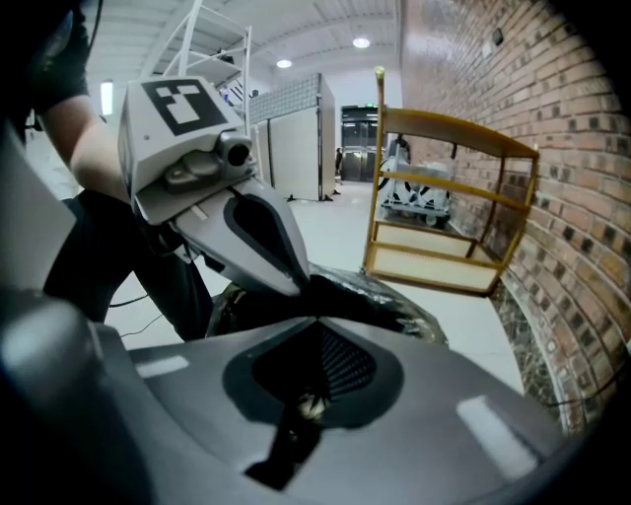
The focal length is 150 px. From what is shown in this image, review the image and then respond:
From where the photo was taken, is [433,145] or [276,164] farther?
[276,164]

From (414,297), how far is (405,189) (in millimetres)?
1029

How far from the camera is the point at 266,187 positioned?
0.126 m

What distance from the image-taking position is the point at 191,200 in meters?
0.077

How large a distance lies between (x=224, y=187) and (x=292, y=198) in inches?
90.65

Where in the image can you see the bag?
(364, 296)

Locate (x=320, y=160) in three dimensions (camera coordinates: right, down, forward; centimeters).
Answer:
(4.6, -114.8, 183.4)

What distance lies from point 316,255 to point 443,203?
48.53 inches

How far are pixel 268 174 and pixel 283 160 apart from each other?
1.208ft

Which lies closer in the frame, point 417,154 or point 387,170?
point 387,170

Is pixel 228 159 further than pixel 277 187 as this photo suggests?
No

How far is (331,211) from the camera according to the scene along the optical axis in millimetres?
1662

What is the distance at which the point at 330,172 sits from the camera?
2.250 meters

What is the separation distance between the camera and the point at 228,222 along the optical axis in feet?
0.297

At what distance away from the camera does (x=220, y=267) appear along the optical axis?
0.087 m

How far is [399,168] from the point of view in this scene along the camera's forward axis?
1.079m

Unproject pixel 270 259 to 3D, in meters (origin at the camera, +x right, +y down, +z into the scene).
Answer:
(-0.032, 0.010, 0.099)

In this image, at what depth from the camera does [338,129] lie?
170.48 inches
